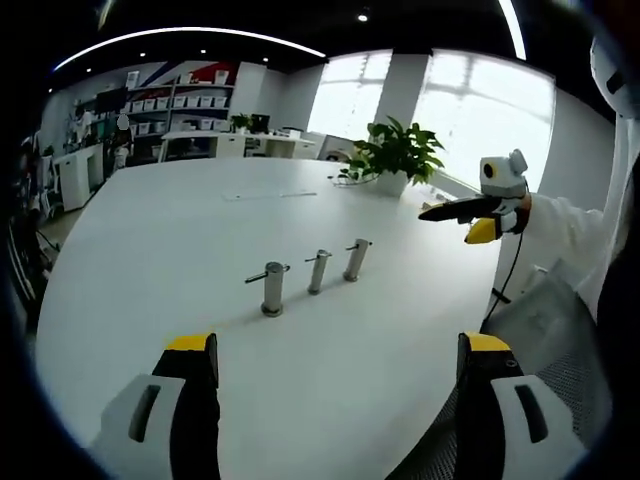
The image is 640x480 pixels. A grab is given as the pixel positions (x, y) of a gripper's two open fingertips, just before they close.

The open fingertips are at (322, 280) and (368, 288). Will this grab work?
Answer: No

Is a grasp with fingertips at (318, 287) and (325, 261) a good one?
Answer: Yes

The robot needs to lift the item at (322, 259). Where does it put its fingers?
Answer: [[298, 269], [340, 275]]

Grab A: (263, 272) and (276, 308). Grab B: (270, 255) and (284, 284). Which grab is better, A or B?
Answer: A

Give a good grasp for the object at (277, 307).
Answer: [[233, 303], [295, 277]]

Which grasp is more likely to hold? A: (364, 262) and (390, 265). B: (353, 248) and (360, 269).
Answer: B

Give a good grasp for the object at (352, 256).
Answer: [[345, 253], [366, 263]]

